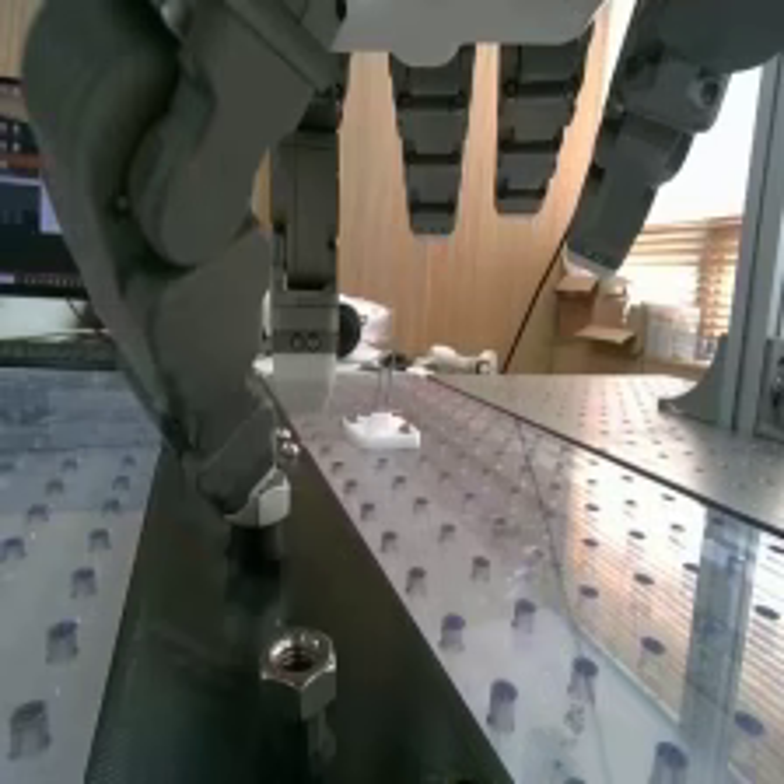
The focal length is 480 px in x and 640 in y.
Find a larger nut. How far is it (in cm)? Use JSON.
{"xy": [299, 666], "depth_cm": 8.8}
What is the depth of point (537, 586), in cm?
15.8
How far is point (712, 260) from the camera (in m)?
2.63
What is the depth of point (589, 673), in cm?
12.2
